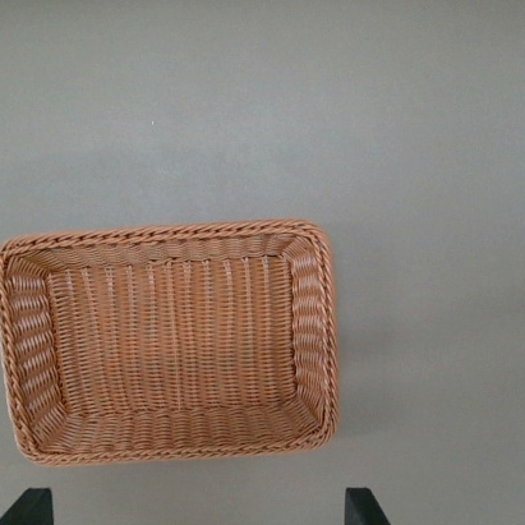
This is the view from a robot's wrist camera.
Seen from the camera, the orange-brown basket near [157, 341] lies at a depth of 22.1 in.
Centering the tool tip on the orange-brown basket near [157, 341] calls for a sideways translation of 2.9 in to the left.
